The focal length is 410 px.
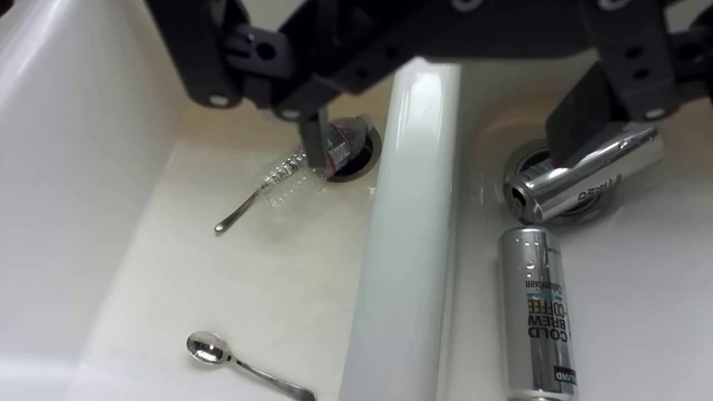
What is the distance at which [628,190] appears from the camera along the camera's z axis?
280 mm

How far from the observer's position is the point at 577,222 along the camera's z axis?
0.278 metres
